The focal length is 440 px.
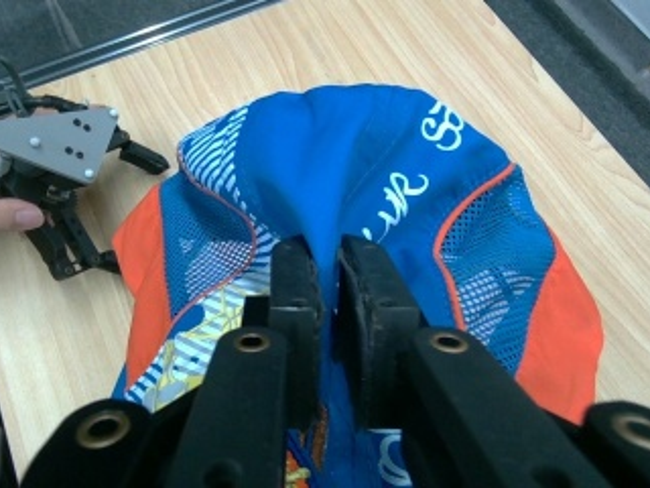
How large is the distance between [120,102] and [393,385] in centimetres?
44.6

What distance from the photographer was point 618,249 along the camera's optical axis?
42.2 cm

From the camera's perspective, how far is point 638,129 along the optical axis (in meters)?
1.272

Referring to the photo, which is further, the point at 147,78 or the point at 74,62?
the point at 74,62

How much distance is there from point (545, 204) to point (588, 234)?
0.149ft

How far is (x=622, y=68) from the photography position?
4.322ft

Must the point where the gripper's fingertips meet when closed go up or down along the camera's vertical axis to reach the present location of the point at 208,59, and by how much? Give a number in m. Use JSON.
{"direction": "up", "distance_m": 0.202}

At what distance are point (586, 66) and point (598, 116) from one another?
0.588ft

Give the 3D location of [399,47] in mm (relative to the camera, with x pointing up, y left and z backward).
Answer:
(215, -80, -491)

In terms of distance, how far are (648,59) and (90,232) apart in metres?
1.538

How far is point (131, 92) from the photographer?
1.426 ft

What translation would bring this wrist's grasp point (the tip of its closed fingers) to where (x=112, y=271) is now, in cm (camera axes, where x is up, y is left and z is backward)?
(-1.5, 16.8, -22.6)

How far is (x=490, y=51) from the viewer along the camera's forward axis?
50.1 cm

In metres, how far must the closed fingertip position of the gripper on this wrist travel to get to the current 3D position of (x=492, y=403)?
0.061

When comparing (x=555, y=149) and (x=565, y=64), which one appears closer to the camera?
(x=555, y=149)

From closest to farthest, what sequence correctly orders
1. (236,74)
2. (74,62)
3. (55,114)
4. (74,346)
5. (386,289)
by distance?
(386,289), (55,114), (74,346), (236,74), (74,62)

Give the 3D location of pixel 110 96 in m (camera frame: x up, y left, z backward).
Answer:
(0.150, 0.219, -0.432)

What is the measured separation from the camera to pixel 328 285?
0.097 metres

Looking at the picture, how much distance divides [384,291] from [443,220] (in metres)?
0.074

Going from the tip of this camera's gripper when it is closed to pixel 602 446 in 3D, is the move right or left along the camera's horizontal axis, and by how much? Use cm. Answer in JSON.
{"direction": "right", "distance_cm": 3.5}

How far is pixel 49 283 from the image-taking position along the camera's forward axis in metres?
0.356

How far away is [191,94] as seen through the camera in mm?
441

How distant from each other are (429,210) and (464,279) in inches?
0.97

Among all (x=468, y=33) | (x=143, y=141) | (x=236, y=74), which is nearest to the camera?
(x=143, y=141)

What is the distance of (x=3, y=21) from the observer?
3.927 feet

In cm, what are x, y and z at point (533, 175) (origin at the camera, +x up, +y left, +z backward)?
(6.6, -19.9, -44.1)

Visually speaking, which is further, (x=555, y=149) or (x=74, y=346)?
(x=555, y=149)
